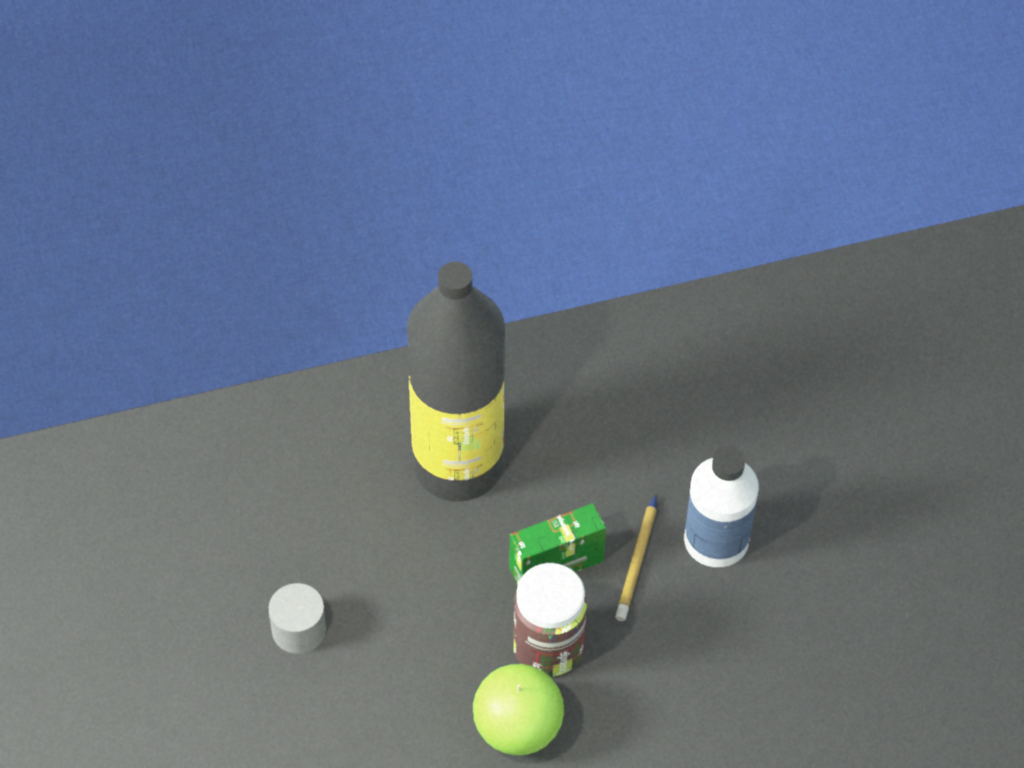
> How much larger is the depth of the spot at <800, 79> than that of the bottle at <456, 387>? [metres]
1.41 m.
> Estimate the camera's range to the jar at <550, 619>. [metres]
2.21 m.
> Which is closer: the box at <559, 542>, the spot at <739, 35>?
The box at <559, 542>.
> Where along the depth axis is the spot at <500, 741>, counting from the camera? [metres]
2.21 m.
